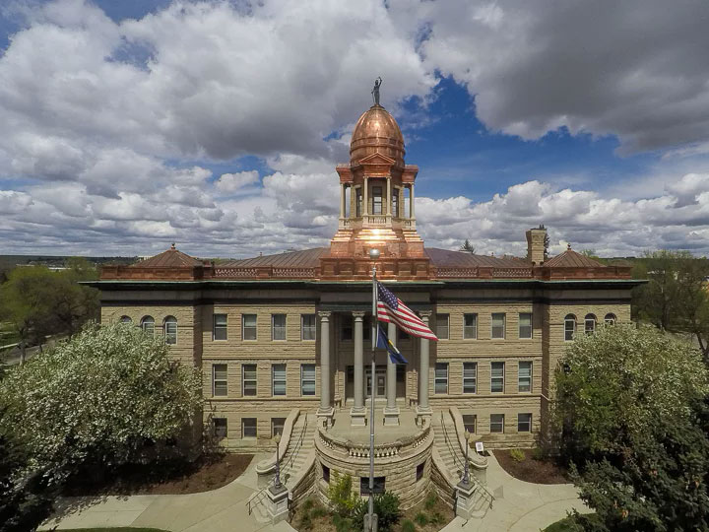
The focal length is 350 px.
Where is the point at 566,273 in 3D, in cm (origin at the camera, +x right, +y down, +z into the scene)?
(1340, 49, 2136)

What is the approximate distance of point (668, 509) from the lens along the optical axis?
29.0ft

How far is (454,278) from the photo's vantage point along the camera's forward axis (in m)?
22.7

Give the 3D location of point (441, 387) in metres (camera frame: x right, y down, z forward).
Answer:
(5.91, 8.12, 23.21)

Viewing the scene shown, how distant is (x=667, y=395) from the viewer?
1624 centimetres

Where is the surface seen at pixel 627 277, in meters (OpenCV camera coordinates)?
(17.16, 0.74, 21.01)

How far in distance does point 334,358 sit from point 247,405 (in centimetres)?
638

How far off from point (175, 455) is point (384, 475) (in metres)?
13.4

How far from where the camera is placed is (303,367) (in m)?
23.6

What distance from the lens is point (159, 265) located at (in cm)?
2292

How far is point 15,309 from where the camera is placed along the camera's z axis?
45.8 meters

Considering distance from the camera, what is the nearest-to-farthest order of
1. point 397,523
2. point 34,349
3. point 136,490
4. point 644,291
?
point 397,523 < point 136,490 < point 644,291 < point 34,349

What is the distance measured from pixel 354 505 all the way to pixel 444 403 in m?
9.64

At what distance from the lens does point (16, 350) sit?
51247mm

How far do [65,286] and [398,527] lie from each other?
2084 inches

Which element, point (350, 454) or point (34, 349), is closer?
point (350, 454)

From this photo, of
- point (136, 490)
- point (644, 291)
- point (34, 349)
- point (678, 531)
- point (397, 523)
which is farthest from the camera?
point (34, 349)

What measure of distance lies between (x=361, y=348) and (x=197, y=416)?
11.4 meters

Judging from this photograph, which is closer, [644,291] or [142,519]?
[142,519]

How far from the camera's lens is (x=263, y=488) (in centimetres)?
1830

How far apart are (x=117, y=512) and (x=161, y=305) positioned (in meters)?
10.5

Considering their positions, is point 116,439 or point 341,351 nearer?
point 116,439

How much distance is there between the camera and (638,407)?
651 inches
